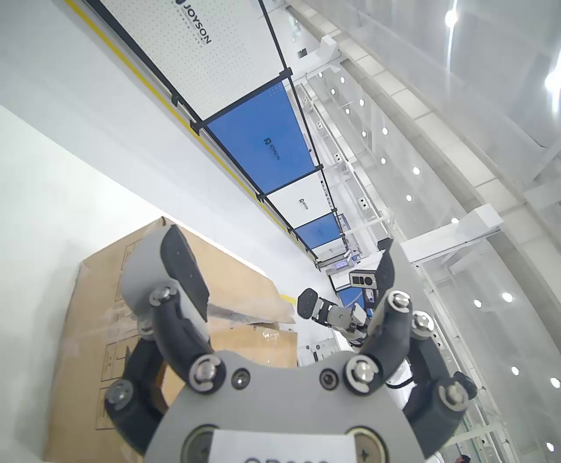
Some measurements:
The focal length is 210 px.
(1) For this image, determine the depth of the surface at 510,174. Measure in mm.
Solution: 6832 mm
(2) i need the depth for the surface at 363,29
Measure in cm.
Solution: 892.3 cm
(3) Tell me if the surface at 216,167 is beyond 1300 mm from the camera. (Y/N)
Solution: Y
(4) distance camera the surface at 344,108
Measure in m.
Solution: 9.296 m
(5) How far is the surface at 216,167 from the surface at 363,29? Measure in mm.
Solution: 11479 mm
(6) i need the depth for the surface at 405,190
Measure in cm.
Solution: 863.3 cm
